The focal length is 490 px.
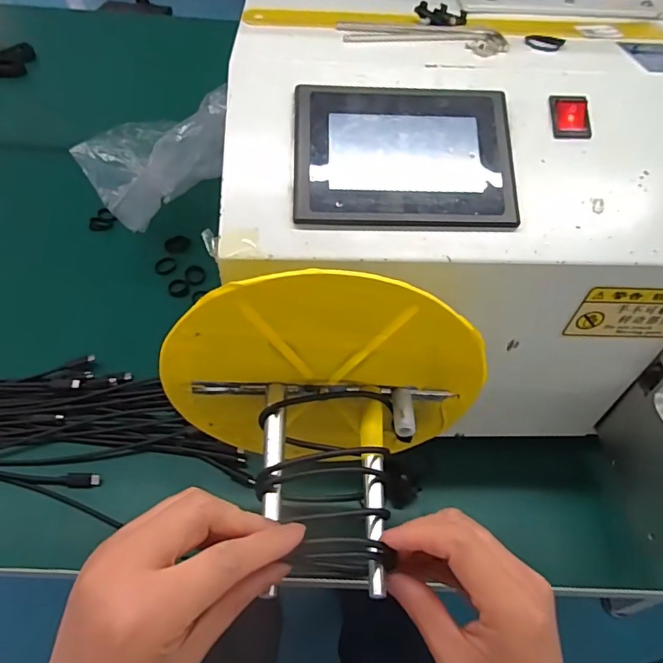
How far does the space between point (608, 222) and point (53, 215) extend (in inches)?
44.63

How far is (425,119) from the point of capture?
315 millimetres

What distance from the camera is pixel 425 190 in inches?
11.84

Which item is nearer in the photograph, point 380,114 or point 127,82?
point 380,114

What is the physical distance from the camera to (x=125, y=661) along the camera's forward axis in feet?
0.570

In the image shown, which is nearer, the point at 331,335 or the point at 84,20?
the point at 331,335

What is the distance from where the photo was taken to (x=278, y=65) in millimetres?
324

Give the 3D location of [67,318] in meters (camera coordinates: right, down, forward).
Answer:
(-0.643, -0.031, 1.183)

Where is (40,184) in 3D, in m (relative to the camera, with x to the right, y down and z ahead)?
(-0.629, -0.318, 1.049)

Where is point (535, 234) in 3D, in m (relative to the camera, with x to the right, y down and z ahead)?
(0.127, -0.061, 0.302)

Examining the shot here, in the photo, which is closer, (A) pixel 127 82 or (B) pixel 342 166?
(B) pixel 342 166

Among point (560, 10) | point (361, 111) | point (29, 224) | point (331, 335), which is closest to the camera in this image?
point (331, 335)

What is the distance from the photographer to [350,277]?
0.803 feet

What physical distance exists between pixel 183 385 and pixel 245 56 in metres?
0.224

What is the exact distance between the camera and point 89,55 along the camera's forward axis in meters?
1.353

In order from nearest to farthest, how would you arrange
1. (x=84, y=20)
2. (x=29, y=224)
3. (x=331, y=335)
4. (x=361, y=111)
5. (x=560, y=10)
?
(x=331, y=335)
(x=361, y=111)
(x=560, y=10)
(x=29, y=224)
(x=84, y=20)

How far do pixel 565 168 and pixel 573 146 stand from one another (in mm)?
19

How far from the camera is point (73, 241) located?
3.724ft

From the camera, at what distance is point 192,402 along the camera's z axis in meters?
0.317

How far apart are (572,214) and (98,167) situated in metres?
0.655

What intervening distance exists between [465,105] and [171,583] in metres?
0.316

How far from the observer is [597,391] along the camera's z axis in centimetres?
44.5

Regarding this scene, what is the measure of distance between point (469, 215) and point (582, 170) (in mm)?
88
